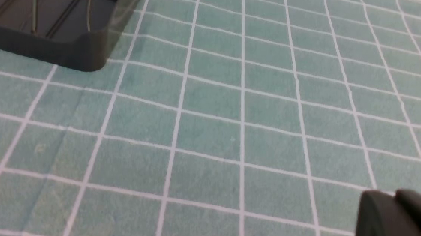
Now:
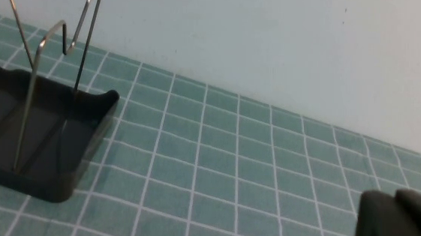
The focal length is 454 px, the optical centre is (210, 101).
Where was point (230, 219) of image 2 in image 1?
[290, 85]
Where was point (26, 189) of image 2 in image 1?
[52, 59]
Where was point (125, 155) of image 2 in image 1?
[161, 26]
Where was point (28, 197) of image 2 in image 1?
[55, 66]
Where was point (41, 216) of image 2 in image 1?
[72, 85]
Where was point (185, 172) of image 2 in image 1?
[232, 42]
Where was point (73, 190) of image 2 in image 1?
[107, 60]
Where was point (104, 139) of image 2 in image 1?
[135, 11]
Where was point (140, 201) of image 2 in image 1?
[184, 69]
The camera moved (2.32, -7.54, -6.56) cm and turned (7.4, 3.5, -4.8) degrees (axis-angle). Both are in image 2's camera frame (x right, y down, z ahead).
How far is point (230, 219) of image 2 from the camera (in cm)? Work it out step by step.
Same point in image 1: (290, 85)
Lens distortion: small
Corrected for the turn = (290, 85) rotated by (-7.4, -3.5, 4.8) degrees = (261, 149)
Shift in y = 149 - 219 = -70 px
Pixels from centre = 149 - 101 = 48 px
Depth = (focal length * move down - pixels from centre * move ahead) / shift = (454 * (-7.54) - 48 * (-6.56)) / (-70) = (-3423.16 - (-314.88)) / (-70) = -3108.28 / (-70) = 44.4 cm
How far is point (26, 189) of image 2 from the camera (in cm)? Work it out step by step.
Same point in image 1: (52, 59)
Lens distortion: small
Corrected for the turn = (52, 59) rotated by (-7.4, -3.5, 4.8) degrees = (23, 103)
Shift in y = 103 - 189 = -86 px
Pixels from centre = 103 - 101 = 2 px
Depth = (focal length * move down - pixels from centre * move ahead) / shift = (454 * (-7.54) - 2 * (-6.56)) / (-86) = (-3423.16 - (-13.12)) / (-86) = -3410.04 / (-86) = 39.7 cm
